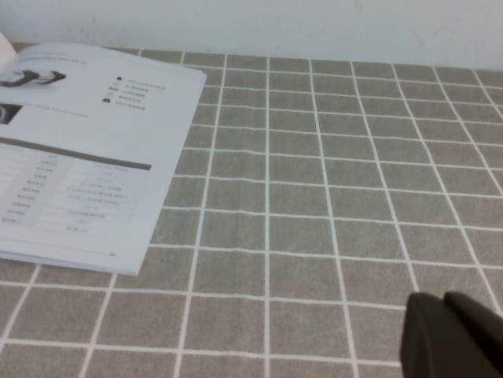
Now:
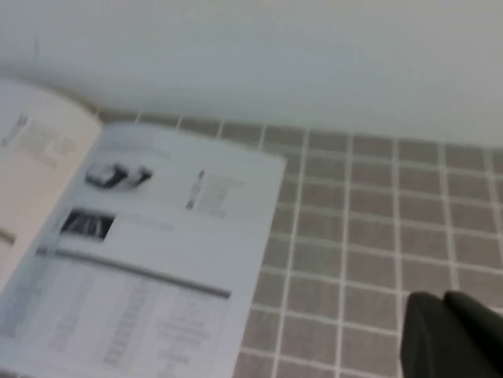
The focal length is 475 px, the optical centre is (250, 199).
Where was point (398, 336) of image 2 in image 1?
[325, 188]
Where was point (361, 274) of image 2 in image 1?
[285, 148]
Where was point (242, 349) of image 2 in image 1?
[165, 207]
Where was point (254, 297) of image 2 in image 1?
[177, 169]
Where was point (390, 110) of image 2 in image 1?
[301, 25]
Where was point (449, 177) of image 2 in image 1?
[361, 84]
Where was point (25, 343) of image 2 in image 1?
out of view
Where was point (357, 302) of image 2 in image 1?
[283, 168]
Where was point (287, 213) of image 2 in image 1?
[208, 109]
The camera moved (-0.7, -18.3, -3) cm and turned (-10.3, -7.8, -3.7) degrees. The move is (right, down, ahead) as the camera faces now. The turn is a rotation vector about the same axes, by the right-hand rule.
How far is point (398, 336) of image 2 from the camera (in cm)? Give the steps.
Match in image 1: (325, 188)
Lens distortion: small
Without the rotation = (325, 188) rotated by (10.3, 7.8, 3.7) degrees = (399, 107)
Shift in y = 107 - 336 = -229 px
Pixels from centre = 107 - 199 = -92 px
Depth = (focal length * move down - pixels from centre * move ahead) / shift = (475 * (-18.3) - (-92) * (-3)) / (-229) = (-8692.5 - 276) / (-229) = -8968.5 / (-229) = 39.2 cm
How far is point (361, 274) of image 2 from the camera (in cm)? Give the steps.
Match in image 1: (285, 148)
Lens distortion: small
Without the rotation = (285, 148) rotated by (10.3, 7.8, 3.7) degrees = (360, 62)
Shift in y = 62 - 274 = -212 px
Pixels from centre = 62 - 199 = -137 px
Depth = (focal length * move down - pixels from centre * move ahead) / shift = (475 * (-18.3) - (-137) * (-3)) / (-212) = (-8692.5 - 411) / (-212) = -9103.5 / (-212) = 42.9 cm
